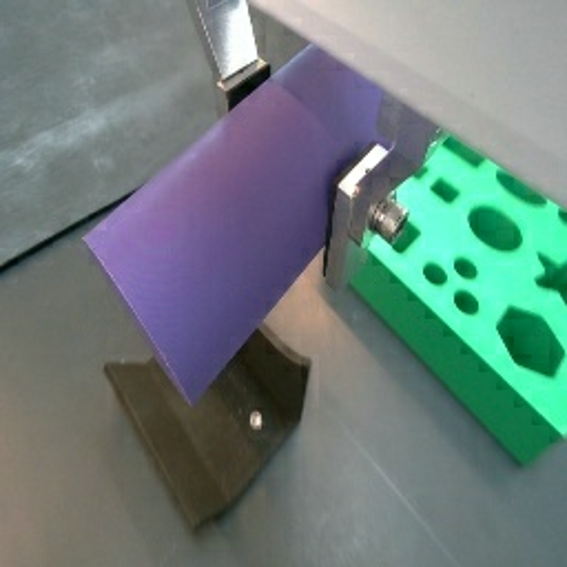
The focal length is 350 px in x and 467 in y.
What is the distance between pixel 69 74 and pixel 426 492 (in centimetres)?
47.4

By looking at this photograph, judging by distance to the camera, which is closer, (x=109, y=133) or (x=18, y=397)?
(x=18, y=397)

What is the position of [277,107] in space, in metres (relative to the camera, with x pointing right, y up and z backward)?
(0.000, 0.051, -0.133)

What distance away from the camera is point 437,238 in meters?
0.335

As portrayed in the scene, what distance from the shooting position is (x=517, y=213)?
0.359m

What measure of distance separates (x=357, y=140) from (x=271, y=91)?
3.8 cm

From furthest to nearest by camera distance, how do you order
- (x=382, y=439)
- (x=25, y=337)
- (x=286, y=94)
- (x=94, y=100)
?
(x=94, y=100)
(x=25, y=337)
(x=382, y=439)
(x=286, y=94)

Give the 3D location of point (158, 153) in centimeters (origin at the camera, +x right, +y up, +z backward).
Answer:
(-14.8, 12.1, -43.0)

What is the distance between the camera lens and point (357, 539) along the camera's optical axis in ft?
0.817

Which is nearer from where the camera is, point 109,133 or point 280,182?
point 280,182

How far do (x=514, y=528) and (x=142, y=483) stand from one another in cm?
28.2

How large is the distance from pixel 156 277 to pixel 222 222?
0.025 metres

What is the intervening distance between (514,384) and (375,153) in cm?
22.0

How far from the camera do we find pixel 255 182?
12.1cm

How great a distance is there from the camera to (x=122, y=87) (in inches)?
16.23

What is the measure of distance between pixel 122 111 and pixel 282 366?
1.033 feet

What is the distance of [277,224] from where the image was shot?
0.406 feet

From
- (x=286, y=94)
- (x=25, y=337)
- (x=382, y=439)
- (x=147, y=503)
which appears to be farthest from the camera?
(x=25, y=337)

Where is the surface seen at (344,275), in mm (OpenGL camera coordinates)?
(28, 2, -146)

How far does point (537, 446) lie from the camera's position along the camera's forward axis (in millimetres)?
261

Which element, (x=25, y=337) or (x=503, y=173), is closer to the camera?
(x=25, y=337)

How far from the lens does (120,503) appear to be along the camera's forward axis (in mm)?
254

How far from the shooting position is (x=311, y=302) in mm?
353
